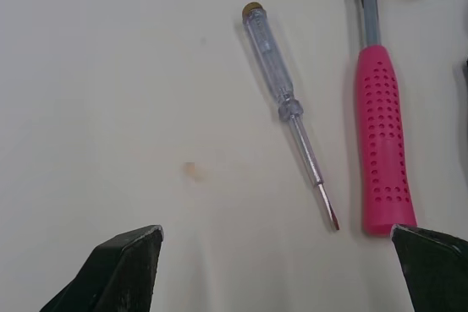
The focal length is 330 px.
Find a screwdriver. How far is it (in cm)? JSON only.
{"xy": [255, 17], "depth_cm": 18.3}
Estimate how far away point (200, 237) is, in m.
0.156
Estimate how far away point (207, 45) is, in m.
0.184
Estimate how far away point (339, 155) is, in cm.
17.0
